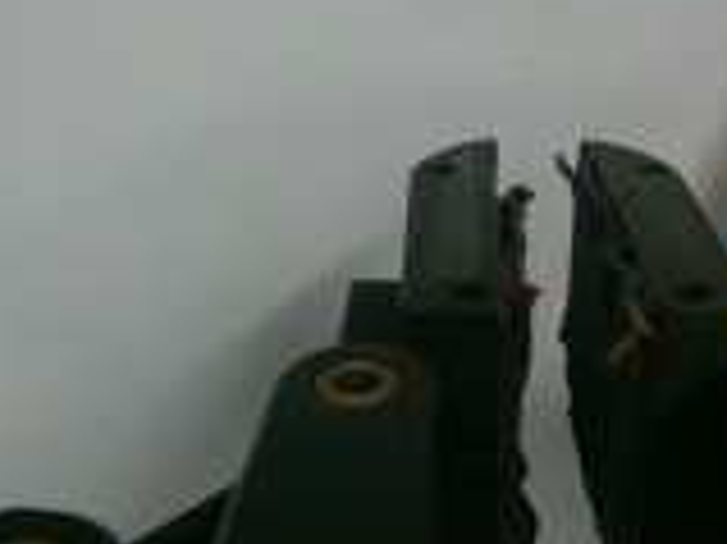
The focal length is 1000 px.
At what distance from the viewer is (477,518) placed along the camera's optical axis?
0.071 meters

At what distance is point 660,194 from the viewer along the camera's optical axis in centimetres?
8.1

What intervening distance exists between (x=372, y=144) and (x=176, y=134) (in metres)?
0.029

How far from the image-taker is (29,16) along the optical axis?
15.8 cm

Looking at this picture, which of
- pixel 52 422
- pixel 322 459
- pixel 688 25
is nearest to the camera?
pixel 322 459

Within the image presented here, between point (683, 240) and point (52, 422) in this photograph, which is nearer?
point (683, 240)

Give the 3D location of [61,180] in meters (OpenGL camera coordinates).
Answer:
(-0.042, 0.013, -0.143)

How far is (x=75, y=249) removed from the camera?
0.452 ft

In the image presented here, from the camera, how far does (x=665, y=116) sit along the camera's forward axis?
0.468 ft

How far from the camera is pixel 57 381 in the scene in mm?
129

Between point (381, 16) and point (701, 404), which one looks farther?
point (381, 16)

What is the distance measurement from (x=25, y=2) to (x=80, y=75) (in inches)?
0.73

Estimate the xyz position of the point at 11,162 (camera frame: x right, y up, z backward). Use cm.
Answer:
(-5.0, 1.6, -14.5)

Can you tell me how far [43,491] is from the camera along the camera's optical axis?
4.84 inches

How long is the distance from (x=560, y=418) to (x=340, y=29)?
0.070m

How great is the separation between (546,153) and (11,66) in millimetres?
82

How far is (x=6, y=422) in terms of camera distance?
0.416ft

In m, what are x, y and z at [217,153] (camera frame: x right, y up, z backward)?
(-0.021, 0.017, -0.144)

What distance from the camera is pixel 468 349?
0.224ft

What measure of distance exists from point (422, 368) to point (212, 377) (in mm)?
69

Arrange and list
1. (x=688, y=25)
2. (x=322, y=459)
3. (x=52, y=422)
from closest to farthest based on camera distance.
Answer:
(x=322, y=459)
(x=52, y=422)
(x=688, y=25)
